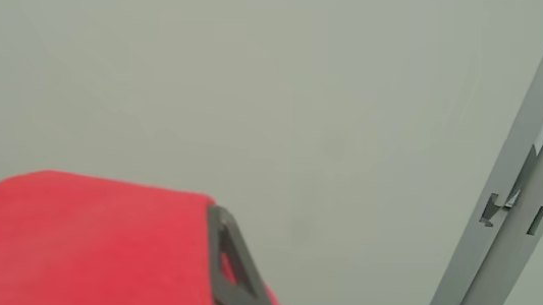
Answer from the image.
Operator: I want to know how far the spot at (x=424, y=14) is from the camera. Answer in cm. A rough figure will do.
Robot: 52 cm
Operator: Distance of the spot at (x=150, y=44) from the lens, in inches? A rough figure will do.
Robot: 20 in
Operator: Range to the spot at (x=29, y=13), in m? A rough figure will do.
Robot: 0.49 m
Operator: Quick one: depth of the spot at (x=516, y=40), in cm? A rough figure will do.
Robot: 54 cm
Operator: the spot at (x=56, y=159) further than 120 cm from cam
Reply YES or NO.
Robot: NO
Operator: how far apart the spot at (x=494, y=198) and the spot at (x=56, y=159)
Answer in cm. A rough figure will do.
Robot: 49 cm
